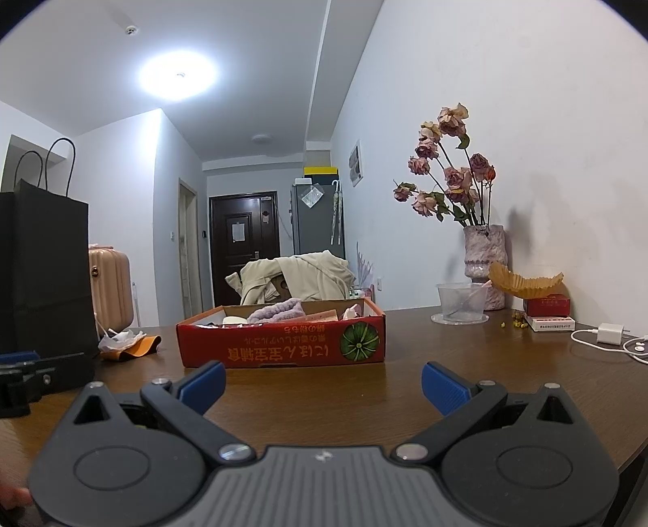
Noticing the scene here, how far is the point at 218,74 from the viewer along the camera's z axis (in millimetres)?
2169

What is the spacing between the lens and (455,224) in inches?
42.18

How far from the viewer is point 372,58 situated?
166.8 centimetres

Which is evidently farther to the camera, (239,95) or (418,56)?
(239,95)

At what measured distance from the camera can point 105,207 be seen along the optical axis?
247.9 cm

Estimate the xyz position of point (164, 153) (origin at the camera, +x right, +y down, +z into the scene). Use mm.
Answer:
(-1826, -1565, 2791)

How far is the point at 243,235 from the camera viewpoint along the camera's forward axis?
4.868 metres

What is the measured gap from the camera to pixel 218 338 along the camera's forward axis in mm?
439

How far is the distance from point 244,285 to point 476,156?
1.104 m

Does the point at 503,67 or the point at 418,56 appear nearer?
the point at 503,67

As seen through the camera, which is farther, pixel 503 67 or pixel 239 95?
pixel 239 95

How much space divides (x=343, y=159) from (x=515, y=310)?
9.015 feet

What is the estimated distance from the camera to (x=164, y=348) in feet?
1.848

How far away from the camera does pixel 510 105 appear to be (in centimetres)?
62.1

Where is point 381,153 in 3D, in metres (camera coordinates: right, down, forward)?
(0.368, -0.920, 1.833)

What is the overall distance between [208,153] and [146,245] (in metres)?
2.289

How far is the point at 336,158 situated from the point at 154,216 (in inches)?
86.83

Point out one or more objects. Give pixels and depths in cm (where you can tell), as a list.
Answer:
- clear plastic cup (462, 302)
- shallow red cardboard box (280, 344): 43.9 cm
- tall black paper bag (41, 275)
- crumpled white cloth (120, 339)
- orange cloth (136, 352): 51.4 cm
- fuzzy lilac headband (278, 313): 53.6 cm
